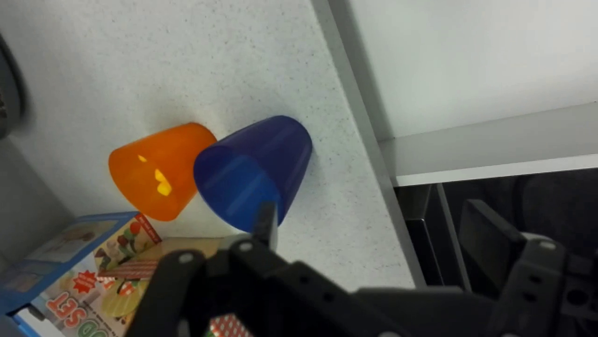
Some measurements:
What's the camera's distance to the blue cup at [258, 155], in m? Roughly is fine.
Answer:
I'd say 0.22 m.
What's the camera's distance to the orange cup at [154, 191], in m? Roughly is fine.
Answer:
I'd say 0.33 m.
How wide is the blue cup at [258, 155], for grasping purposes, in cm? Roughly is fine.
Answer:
Something like 9 cm.
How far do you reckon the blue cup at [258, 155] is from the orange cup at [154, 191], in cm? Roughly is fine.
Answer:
About 16 cm, straight-line.
